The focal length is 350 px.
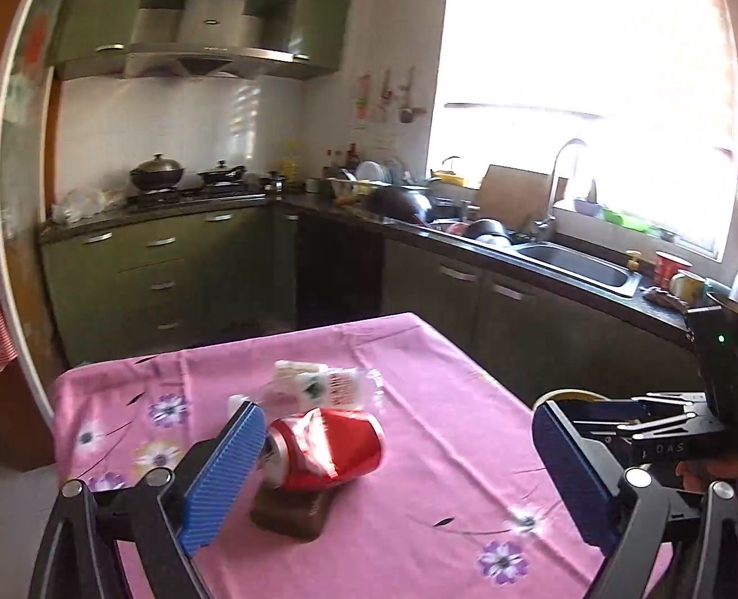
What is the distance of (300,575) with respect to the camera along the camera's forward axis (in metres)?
0.208

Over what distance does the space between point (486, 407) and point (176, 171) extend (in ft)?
5.930

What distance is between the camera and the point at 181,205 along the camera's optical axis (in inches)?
57.85

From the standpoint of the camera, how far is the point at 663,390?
0.571 m

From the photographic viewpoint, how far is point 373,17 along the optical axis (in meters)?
1.643

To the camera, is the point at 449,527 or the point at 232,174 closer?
the point at 449,527

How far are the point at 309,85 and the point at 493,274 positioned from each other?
200.8 centimetres

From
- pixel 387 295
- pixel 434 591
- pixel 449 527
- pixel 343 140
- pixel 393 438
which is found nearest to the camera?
pixel 434 591

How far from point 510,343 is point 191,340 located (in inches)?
61.03

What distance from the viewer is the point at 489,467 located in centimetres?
32.9

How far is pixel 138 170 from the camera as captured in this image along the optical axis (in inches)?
54.69

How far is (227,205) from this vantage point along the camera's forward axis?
1.609 meters

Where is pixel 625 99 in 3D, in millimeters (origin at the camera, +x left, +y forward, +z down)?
(-980, 913, -813)

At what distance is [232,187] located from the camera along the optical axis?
1794 millimetres

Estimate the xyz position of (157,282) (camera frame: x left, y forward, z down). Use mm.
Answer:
(1038, 1470, -92)

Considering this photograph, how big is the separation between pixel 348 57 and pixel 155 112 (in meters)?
1.222

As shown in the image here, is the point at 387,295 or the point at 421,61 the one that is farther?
the point at 421,61

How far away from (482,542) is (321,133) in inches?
90.25

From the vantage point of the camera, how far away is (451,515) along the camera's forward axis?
0.272m

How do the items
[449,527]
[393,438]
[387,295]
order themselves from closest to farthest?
[449,527], [393,438], [387,295]

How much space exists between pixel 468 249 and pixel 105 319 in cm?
162.2

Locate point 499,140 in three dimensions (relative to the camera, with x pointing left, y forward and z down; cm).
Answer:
(-58.8, 139.9, -74.3)

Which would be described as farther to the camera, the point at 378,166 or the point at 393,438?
the point at 378,166
